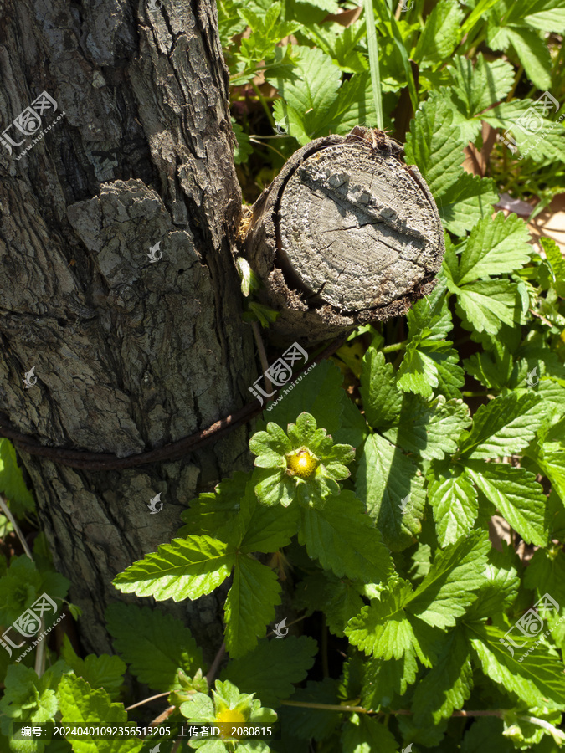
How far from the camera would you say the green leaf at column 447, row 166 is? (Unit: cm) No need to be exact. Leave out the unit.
23
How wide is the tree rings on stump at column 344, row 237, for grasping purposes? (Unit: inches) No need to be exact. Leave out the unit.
2
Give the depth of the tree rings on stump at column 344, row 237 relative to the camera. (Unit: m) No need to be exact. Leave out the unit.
0.18
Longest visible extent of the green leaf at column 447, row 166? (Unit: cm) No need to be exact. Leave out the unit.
4
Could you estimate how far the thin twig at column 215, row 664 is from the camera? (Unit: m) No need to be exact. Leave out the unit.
0.22
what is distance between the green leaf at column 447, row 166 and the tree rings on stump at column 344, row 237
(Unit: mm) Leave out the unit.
75
